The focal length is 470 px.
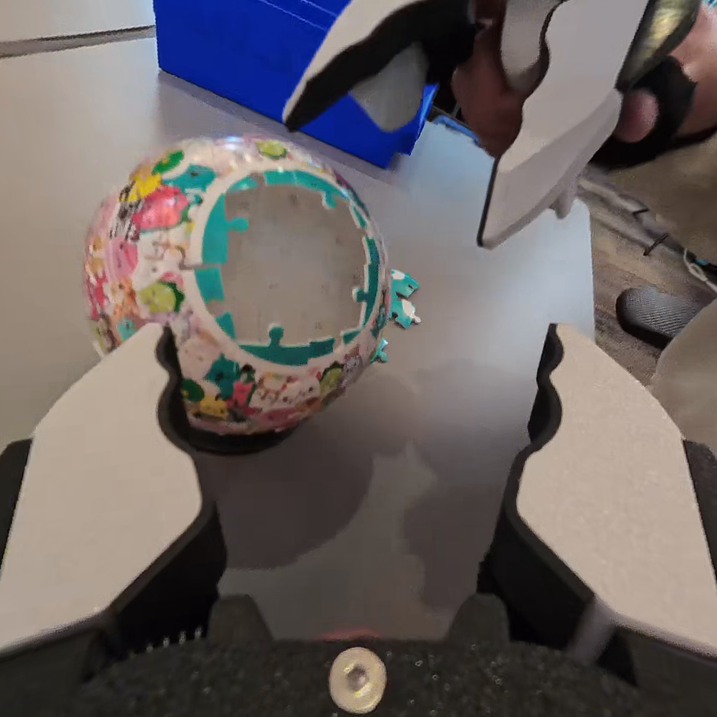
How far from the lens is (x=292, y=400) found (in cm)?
18.0

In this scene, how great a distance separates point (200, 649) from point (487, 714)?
30 millimetres

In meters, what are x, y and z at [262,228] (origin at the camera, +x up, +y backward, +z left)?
(0.044, -0.160, 0.032)

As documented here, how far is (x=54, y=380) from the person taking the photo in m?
0.231

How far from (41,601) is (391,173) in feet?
1.712

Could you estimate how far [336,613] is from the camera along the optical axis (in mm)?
203

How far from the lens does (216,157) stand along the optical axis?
6.47 inches

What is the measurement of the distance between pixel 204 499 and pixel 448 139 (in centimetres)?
68.7

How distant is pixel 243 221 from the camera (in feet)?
0.515

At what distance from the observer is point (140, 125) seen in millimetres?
412

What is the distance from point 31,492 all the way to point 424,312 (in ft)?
1.035

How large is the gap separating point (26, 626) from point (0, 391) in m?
0.204

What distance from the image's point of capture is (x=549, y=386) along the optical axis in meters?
0.096

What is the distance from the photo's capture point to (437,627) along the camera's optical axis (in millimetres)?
214

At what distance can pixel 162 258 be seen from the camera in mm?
153

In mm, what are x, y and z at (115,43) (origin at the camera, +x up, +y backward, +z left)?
(341, -507, 261)

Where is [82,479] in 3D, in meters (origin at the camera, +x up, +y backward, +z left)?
(-0.019, -0.077, 0.044)

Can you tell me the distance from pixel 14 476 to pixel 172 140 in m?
0.412
